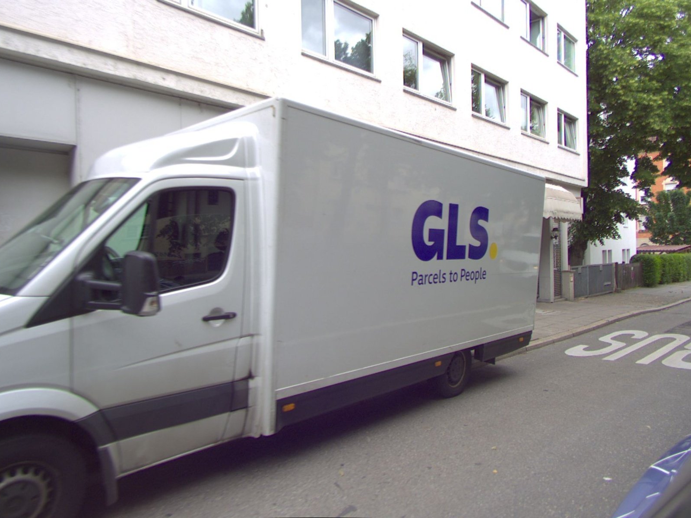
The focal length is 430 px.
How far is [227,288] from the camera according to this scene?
2943 mm

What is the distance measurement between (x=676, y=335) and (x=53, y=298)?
1103 cm

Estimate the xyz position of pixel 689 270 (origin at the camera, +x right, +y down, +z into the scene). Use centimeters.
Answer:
(2194, 68, 2889)

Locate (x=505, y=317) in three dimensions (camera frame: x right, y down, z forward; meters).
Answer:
(2.02, 0.72, 5.61)

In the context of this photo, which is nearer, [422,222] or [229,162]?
[229,162]

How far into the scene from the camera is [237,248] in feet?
9.90

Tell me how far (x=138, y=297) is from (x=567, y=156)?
15.9m

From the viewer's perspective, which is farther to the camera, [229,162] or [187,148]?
[229,162]

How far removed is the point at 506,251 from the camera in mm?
5481

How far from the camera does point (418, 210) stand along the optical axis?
418cm

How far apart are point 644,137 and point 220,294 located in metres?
21.8

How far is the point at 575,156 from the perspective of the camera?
15.8 metres

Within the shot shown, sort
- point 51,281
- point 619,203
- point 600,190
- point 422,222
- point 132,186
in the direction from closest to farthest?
point 51,281 → point 132,186 → point 422,222 → point 619,203 → point 600,190

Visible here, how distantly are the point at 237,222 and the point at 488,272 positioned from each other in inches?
131

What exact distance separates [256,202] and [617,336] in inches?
353

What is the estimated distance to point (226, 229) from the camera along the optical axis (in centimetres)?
295

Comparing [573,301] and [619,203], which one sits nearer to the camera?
[573,301]

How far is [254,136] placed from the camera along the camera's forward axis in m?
3.18

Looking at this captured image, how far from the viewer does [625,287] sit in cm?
2122

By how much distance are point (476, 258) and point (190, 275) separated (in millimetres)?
3332

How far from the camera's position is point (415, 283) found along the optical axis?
13.8ft

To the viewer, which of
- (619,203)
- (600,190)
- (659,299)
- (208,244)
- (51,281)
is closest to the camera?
(51,281)

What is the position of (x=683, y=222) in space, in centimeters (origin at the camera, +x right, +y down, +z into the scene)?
(2899, -305, 3873)
